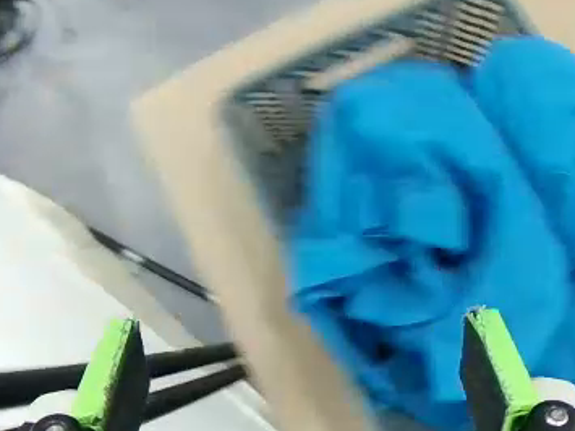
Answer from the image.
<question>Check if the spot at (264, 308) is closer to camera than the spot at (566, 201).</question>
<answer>no</answer>
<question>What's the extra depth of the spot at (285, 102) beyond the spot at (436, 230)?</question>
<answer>12.0cm</answer>
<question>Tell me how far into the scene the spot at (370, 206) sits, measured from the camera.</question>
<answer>34.5cm</answer>
